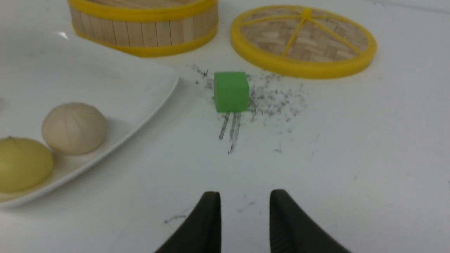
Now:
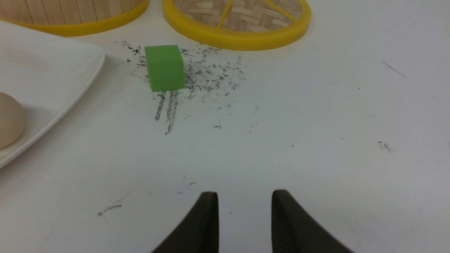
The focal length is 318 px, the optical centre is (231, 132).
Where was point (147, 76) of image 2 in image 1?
[213, 98]
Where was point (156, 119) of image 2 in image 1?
[220, 138]
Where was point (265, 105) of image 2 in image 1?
[326, 134]
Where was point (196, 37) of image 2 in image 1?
[260, 63]
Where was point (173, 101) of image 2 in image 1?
[236, 122]
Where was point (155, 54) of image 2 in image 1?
[225, 80]
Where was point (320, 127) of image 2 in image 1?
[385, 160]
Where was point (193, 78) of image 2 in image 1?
[256, 102]
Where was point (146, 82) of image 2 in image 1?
[212, 103]
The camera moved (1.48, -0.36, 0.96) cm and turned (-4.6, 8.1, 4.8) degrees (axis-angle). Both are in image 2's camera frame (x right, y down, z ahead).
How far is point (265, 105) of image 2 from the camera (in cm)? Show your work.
Match in image 1: (326, 134)
Lens distortion: small
Corrected for the turn = (326, 134) rotated by (4.6, -8.1, -4.8) degrees = (278, 103)
Disparity in x = 278 - 265 = 13 px
Pixels from centre = 278 - 231 = 47 px
Depth = (focal length * move right - pixels from centre * move ahead) / disparity = (318 * 1.48 - 47 * 0.96) / 13 = (470.64 - 45.12) / 13 = 425.52 / 13 = 32.7 cm
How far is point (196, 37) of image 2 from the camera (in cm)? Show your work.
Match in image 1: (260, 63)
Lens distortion: small
Corrected for the turn = (260, 63) rotated by (4.6, -8.1, -4.8) degrees = (208, 36)
Disparity in x = 208 - 196 = 12 px
Pixels from centre = 208 - 231 = -23 px
Depth = (focal length * move right - pixels from centre * move ahead) / disparity = (318 * 1.48 - (-23) * 0.96) / 12 = (470.64 - (-22.08)) / 12 = 492.72 / 12 = 41.1 cm
